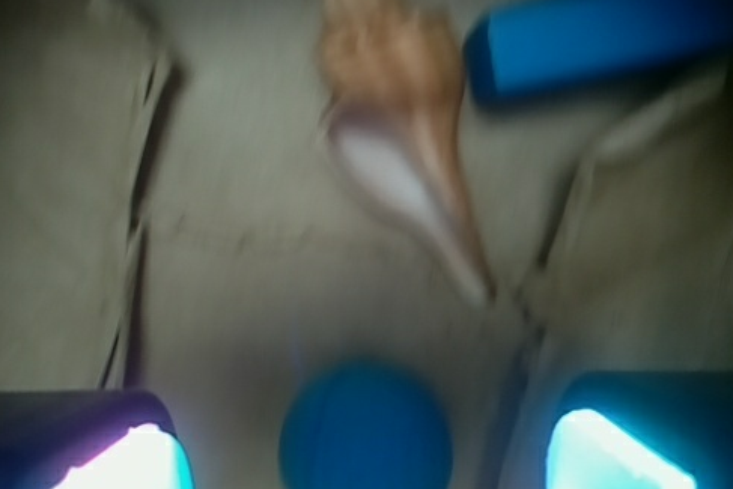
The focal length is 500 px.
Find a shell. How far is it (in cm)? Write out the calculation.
Position in the image: (401, 128)
Endpoints: (329, 136), (458, 119)
Apparent size = √((458 − 329)² + (136 − 119)²) = 130 px
Actual size ≈ 2.8 cm
Depth = focal length × actual size / apparent size = 500 × 2.8 / 130 = 10.8 cm
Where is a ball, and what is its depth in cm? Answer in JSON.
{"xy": [366, 452], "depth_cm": 10.4}
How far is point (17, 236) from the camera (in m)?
0.123
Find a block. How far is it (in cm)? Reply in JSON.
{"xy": [611, 32], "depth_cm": 9.4}
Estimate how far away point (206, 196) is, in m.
0.123
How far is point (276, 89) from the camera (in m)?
0.119
